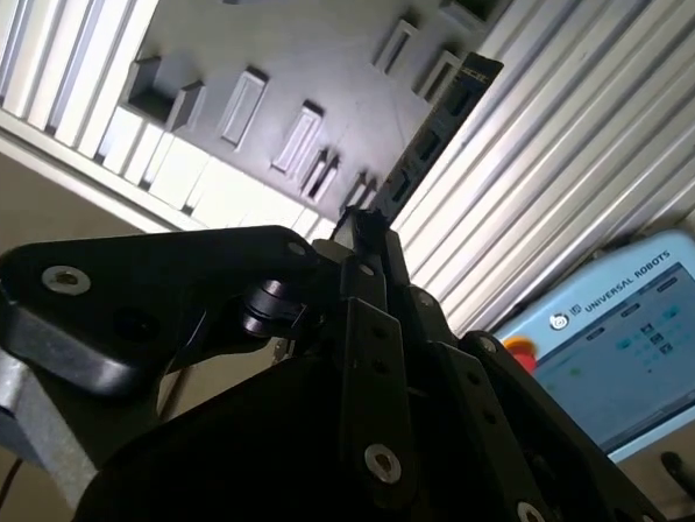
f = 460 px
### What's the z-distance of the point at column 43, row 167 from the camera? Report lengths in cm. Number only.
37.9

### Compare the depth of the point at column 127, row 402 and the point at column 646, row 237. Which is farther?
point at column 646, row 237

### I'd like the distance from the camera to the point at column 321, row 244. Report lengths in cm. Number only.
12.9

### whats closer to the camera the point at column 275, row 390 or the point at column 665, row 90
point at column 275, row 390

### Report the depth value at the point at column 133, row 280. Report lengths in cm. Number only.
7.9

### Find the real distance, not the image one, between the point at column 646, row 237 and the point at column 43, row 167. Report lengths in cm. Number only.
50.1

